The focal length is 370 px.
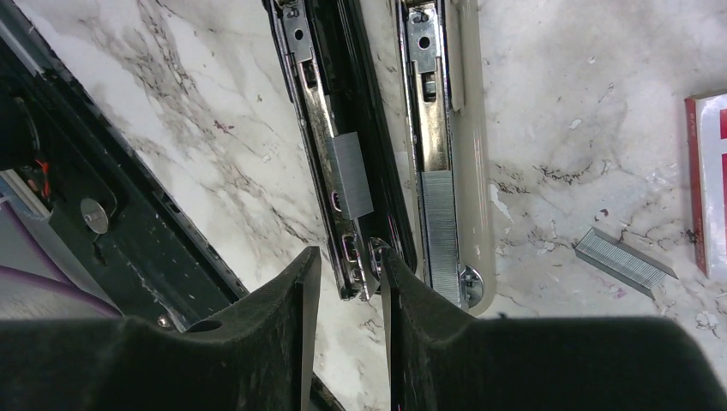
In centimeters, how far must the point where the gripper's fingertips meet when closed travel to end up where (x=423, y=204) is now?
3.6

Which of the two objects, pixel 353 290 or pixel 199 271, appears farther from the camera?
pixel 199 271

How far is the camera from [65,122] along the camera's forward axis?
27.2 cm

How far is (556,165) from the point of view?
6.12 inches

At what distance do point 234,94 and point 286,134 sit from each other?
39 mm

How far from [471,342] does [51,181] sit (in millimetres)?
374

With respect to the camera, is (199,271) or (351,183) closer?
(351,183)

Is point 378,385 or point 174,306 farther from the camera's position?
point 174,306

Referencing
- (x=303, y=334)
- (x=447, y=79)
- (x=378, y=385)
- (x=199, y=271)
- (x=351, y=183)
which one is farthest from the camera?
(x=199, y=271)

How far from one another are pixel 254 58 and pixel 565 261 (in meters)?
0.182

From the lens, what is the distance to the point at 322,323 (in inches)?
9.56

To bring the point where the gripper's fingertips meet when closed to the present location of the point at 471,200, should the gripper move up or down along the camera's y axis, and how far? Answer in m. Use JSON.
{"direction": "up", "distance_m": 0.022}

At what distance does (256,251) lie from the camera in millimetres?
243

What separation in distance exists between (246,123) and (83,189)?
0.170 metres

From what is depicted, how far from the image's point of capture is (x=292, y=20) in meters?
0.149

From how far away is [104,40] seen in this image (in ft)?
0.756

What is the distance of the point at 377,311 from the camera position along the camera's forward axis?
8.70 inches

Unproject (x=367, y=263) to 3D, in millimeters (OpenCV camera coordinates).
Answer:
(1, 26, 174)

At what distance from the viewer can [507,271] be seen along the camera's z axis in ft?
0.591

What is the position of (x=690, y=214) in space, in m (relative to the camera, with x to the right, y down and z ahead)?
(0.126, 0.003, 0.143)

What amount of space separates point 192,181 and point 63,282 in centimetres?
22.4

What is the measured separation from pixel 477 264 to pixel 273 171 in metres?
0.123

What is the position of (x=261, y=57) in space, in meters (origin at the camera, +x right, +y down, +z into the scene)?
(-0.054, -0.078, 0.192)

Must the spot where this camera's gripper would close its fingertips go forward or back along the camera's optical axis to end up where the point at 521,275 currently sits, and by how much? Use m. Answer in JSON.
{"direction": "forward", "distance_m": 0.029}

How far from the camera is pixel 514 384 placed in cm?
3.0

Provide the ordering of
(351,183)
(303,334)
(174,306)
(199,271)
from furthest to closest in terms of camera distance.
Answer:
1. (174,306)
2. (199,271)
3. (351,183)
4. (303,334)

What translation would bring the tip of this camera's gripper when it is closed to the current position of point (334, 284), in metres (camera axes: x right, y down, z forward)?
(-0.014, 0.028, 0.079)
